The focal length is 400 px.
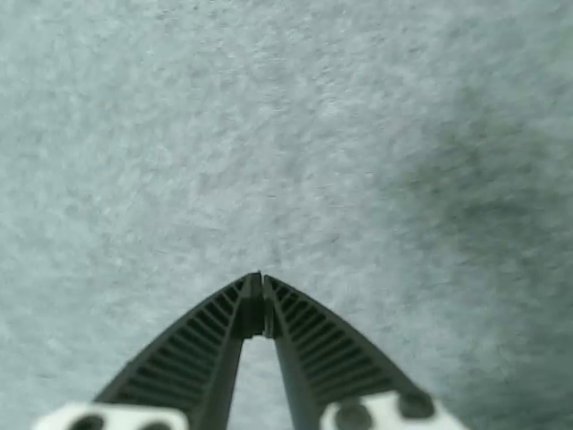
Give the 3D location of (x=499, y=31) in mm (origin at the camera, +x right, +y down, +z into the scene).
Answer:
(146, -125, 276)

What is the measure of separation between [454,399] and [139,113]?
32.8 cm

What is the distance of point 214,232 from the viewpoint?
316 mm

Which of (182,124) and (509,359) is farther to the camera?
(182,124)

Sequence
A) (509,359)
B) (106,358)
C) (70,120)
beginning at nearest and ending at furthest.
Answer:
(509,359), (106,358), (70,120)

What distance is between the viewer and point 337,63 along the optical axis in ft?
1.01

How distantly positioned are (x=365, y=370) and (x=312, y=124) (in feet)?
0.79

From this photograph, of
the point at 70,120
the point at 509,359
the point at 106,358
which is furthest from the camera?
the point at 70,120

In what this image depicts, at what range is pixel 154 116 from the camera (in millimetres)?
353

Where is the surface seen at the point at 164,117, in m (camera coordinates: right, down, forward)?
(-0.104, -0.085, 0.350)

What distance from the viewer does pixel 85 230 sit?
1.159 feet

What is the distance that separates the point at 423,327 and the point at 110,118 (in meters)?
0.31

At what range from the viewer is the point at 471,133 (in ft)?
0.89

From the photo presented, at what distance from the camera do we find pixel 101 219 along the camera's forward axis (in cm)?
35.0

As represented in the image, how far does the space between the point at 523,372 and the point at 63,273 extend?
14.00 inches

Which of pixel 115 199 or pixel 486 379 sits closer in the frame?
pixel 486 379

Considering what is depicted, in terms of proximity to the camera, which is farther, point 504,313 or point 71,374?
point 71,374

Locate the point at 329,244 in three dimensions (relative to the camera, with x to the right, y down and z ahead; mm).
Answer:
(31, 20, 288)

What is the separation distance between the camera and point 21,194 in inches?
15.08

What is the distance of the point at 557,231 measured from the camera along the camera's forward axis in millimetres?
248

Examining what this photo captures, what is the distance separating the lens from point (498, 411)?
24.1cm

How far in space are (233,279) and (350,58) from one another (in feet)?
0.62

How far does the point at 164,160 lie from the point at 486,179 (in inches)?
9.71
